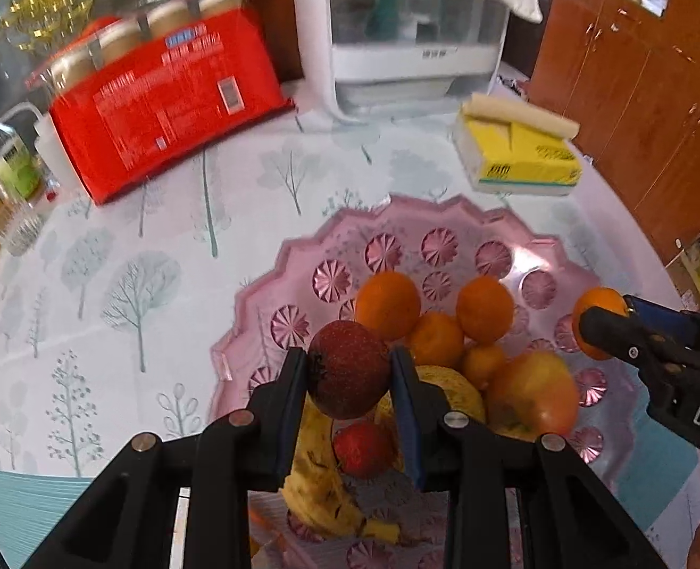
Which is farther from the spot the photo was taken from, the small red fruit located at (363, 448) or the dark red bumpy fruit located at (347, 376)?
=> small red fruit
Give me the depth of the red-yellow apple located at (531, 398). I need it in inches. Just the number.
=> 5.9
Pick the nearer of the yellow tissue pack located at (517, 156) and pixel (286, 340).
=> pixel (286, 340)
Checking: how far is the pink scalloped fruit plate located at (450, 218) from my camera right now (inches)? Just the number.
=> 9.1
Pixel (160, 325) or pixel (199, 97), farther from camera?
=> pixel (199, 97)
Could you estimate how far pixel (512, 221) is from the camera (inches)? Just the number.
=> 8.6
